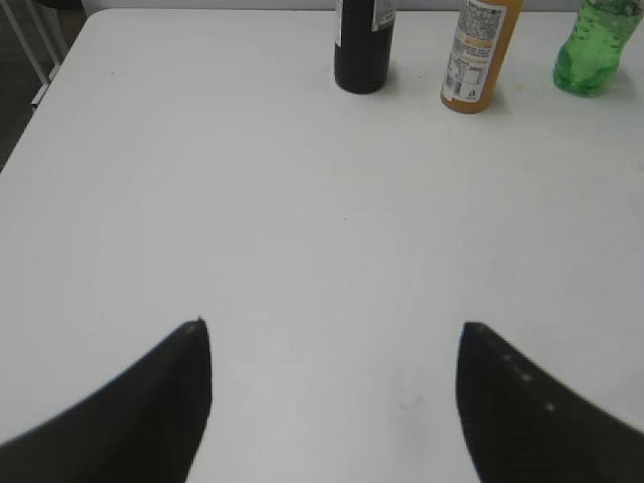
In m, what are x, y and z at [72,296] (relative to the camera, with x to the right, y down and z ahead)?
(-0.193, 0.053, 0.381)

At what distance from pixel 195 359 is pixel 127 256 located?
32.8cm

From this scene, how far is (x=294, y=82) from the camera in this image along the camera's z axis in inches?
22.18

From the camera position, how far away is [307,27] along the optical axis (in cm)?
63.6

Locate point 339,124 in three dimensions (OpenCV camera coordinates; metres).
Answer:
(0.015, -0.108, 0.518)

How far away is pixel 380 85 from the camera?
0.555m

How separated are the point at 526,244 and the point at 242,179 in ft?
0.851

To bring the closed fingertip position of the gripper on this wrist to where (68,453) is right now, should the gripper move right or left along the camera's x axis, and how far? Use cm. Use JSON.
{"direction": "left", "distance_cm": 3.7}

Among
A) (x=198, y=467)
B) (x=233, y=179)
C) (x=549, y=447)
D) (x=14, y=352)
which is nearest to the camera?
(x=549, y=447)

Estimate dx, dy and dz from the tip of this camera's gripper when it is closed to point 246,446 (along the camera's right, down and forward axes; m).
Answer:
(-0.052, 0.106, 0.195)

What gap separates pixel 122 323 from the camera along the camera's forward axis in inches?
14.45

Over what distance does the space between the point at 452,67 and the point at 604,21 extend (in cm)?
14.8

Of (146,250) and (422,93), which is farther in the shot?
(422,93)

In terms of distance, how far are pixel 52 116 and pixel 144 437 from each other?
1.712ft

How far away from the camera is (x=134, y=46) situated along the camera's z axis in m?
0.599

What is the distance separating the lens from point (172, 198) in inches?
17.57

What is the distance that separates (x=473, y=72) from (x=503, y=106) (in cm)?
7.1

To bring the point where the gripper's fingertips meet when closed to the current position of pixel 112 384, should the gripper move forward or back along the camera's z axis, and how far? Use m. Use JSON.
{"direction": "back", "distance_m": 0.032}

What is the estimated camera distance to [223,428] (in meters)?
0.322

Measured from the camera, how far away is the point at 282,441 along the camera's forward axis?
1.039 feet

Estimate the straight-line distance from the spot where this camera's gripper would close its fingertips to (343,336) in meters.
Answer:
0.248

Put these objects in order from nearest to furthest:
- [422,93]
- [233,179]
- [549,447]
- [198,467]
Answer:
1. [549,447]
2. [198,467]
3. [233,179]
4. [422,93]

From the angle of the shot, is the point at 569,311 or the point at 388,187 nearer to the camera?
the point at 569,311

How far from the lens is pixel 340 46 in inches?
20.51

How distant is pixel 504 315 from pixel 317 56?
1.239 ft

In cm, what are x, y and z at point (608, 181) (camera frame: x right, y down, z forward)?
(26.7, -4.3, 47.0)

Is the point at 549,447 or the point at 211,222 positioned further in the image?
the point at 211,222
